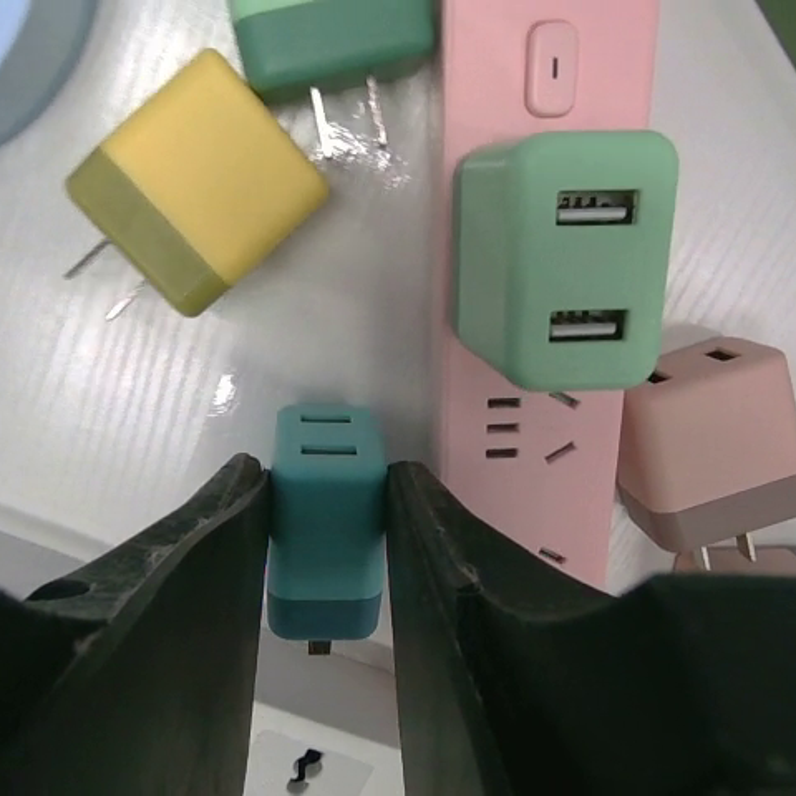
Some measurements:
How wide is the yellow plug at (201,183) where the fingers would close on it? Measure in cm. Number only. 4.3
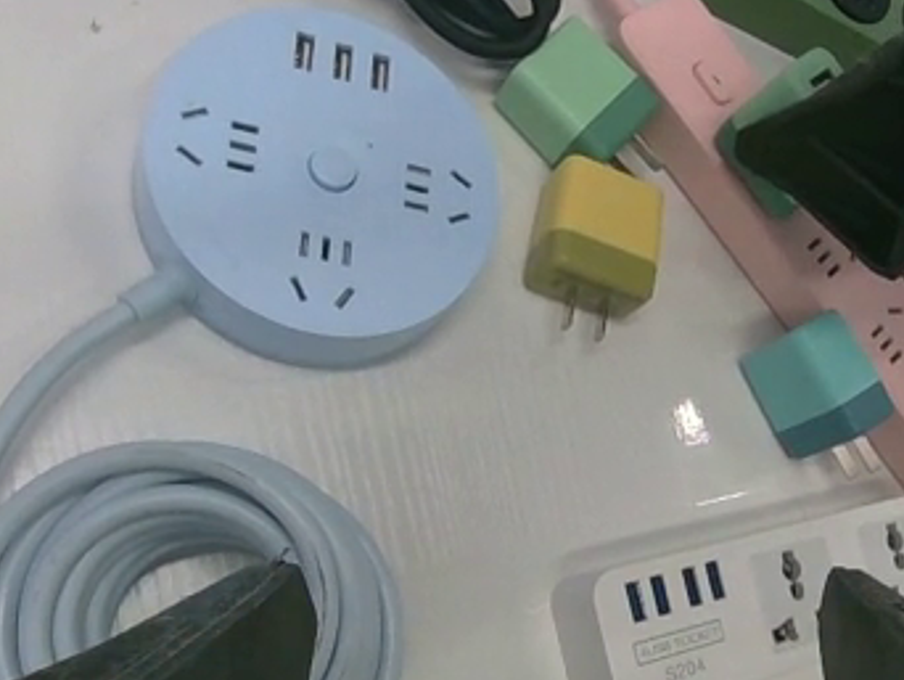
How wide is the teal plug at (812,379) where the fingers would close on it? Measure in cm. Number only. 4.2
